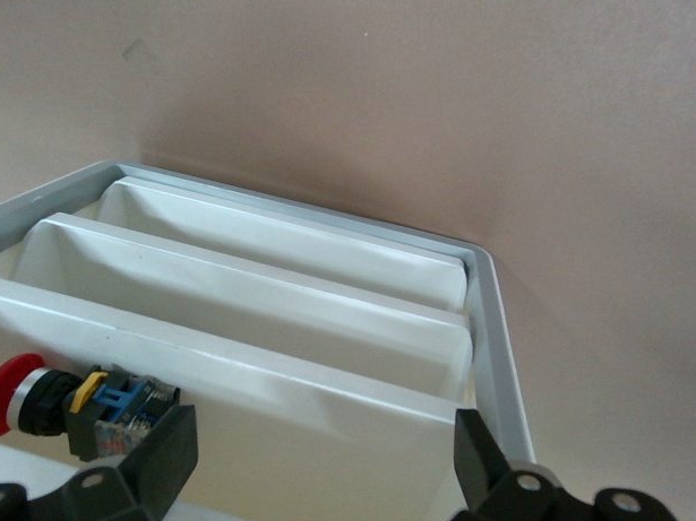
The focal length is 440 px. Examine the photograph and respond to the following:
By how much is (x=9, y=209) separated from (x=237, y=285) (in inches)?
5.07

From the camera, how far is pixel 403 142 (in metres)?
0.283

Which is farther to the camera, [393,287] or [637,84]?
[393,287]

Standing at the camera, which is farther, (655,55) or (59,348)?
(655,55)

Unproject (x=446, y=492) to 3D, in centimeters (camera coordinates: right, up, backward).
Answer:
(4.4, -10.5, -19.5)

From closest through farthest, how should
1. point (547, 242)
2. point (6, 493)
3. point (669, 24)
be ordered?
1. point (6, 493)
2. point (669, 24)
3. point (547, 242)

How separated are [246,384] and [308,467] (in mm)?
54

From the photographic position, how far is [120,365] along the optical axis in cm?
20.3

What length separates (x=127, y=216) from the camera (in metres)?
0.315

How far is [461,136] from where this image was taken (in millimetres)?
274

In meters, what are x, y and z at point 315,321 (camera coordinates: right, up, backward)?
(-0.019, -0.035, -0.253)

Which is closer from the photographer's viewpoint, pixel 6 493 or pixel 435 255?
pixel 6 493

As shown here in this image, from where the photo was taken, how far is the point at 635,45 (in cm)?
23.3

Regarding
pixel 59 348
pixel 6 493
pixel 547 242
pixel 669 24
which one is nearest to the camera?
pixel 6 493

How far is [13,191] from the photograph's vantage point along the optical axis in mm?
372

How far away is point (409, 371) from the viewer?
25.6cm

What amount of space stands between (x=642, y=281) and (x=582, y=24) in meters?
0.171

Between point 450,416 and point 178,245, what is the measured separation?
0.175 metres

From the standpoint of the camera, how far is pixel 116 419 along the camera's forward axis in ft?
0.617

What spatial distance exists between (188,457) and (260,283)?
4.57 inches

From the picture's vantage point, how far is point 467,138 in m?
0.273

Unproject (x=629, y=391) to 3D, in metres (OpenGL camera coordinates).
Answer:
(0.221, -0.103, -0.336)

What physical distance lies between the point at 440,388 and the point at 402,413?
8.5 cm
